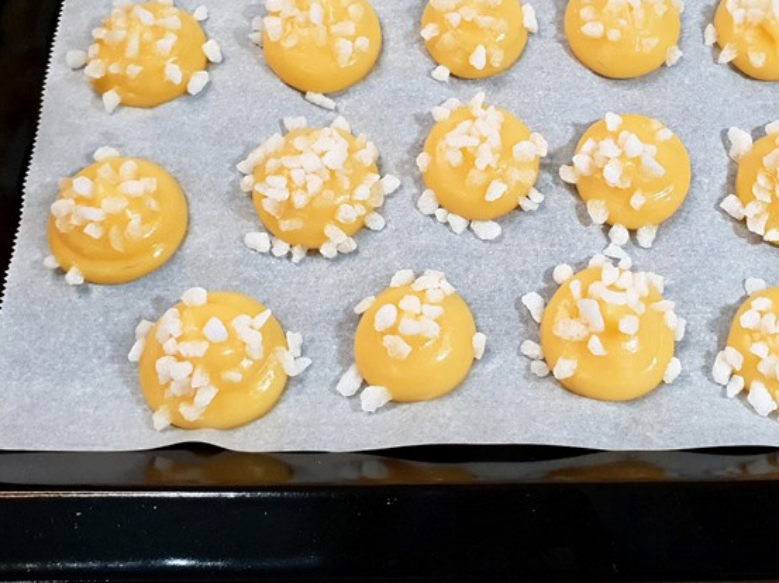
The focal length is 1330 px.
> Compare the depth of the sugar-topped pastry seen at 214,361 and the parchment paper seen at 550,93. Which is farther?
The parchment paper
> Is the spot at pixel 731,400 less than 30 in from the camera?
Yes
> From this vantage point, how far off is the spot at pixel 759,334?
Around 15.4 in
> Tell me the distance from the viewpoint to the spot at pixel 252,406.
Around 15.1 in
